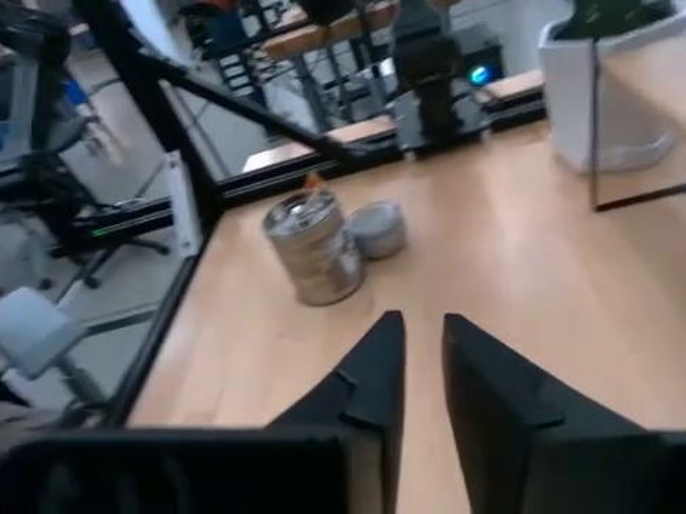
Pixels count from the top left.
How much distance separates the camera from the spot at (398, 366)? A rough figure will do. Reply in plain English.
That's 8 cm.

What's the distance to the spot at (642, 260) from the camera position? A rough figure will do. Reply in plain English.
About 36 cm.

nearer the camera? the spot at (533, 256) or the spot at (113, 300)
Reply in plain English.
Pretty sure it's the spot at (533, 256).

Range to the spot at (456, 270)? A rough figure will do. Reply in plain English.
It's roughly 43 cm from the lens.

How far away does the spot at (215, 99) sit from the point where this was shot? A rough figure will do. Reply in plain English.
I'd say 62 cm.

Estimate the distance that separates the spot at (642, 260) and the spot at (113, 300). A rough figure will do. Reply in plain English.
Roughly 246 cm in a straight line.

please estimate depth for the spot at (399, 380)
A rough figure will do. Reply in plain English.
Roughly 8 cm.

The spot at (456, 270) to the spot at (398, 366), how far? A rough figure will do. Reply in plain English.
37 cm

